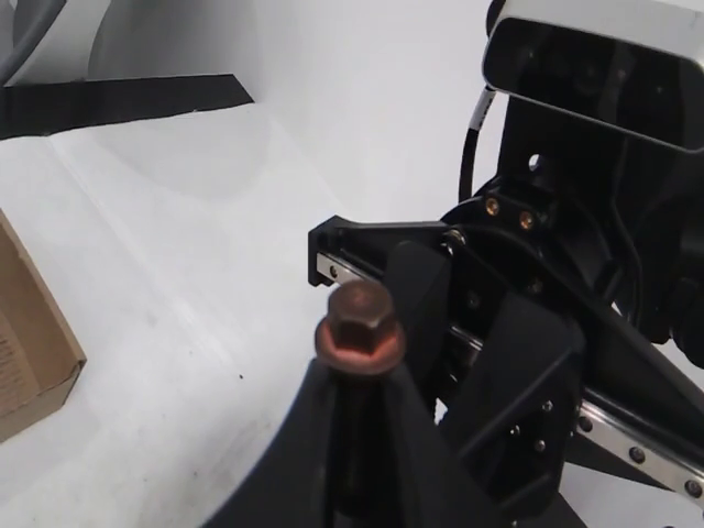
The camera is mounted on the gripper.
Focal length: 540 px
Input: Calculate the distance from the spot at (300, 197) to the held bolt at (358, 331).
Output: It comes to 543 mm.
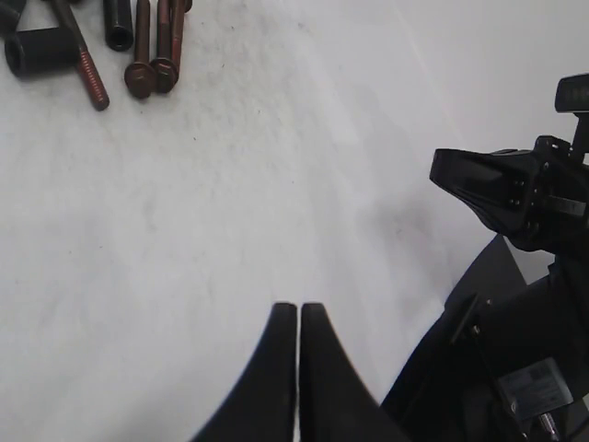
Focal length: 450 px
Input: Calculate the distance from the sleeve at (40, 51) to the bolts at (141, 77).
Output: It comes to 51 mm.
